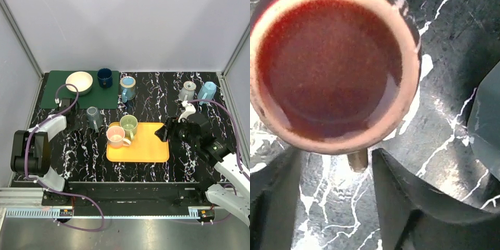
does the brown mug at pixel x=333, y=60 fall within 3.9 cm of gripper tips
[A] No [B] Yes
[A] No
